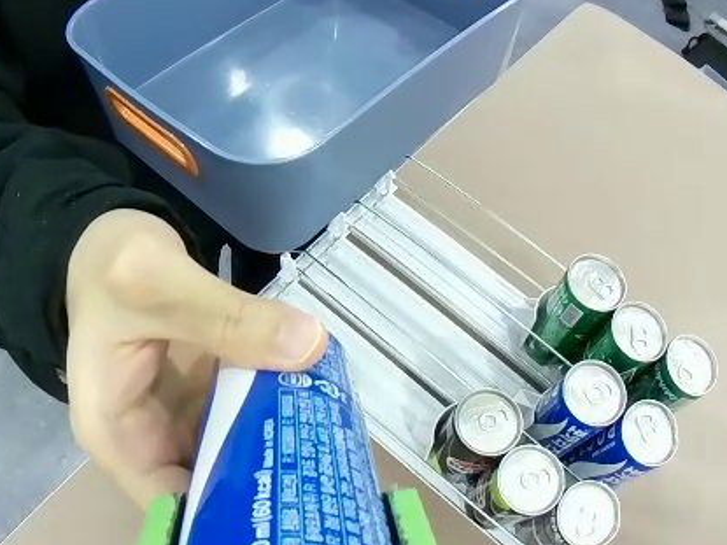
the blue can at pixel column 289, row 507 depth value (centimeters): 11.0
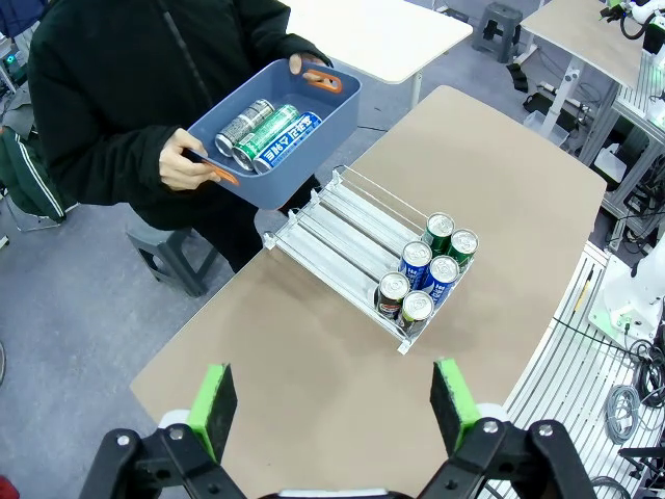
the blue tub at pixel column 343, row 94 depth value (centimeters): 65.1
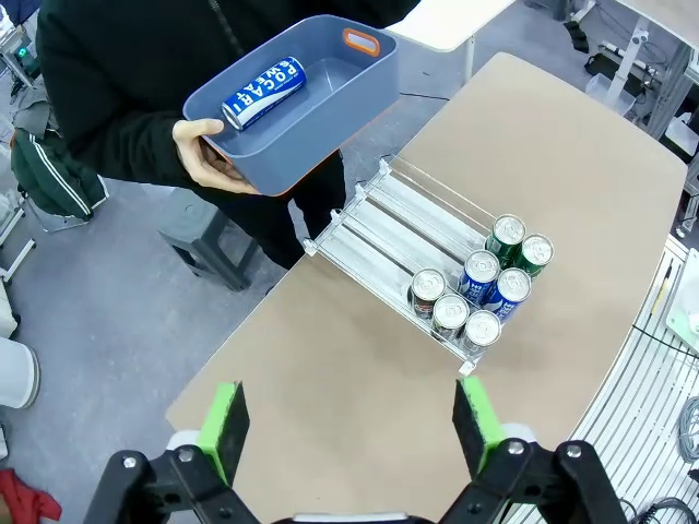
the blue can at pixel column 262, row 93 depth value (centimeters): 53.3
